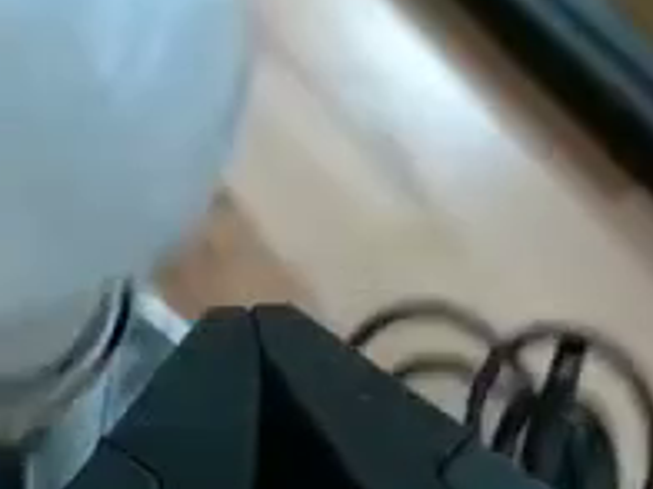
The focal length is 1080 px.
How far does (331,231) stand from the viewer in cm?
27.1

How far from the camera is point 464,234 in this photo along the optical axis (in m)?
0.281

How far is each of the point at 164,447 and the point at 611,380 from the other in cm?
20.3

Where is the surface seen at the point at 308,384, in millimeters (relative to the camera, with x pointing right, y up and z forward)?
(-2, -11, 88)

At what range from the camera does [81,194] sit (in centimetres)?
11.6

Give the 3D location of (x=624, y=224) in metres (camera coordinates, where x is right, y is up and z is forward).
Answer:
(0.076, 0.006, 0.295)

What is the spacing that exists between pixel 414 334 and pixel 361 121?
68mm

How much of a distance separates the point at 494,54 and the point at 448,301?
94 millimetres

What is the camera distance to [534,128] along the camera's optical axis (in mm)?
310

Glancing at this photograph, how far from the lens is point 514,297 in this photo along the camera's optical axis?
0.271 meters

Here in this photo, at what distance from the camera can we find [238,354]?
0.307 feet

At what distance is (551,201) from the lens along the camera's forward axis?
29.4 cm

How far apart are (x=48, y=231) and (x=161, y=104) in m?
0.019

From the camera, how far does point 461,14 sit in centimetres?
33.4

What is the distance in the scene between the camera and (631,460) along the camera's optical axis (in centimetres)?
25.0

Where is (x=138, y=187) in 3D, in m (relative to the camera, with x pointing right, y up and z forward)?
(-0.021, 0.006, 0.119)

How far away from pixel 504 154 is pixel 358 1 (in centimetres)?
6.8
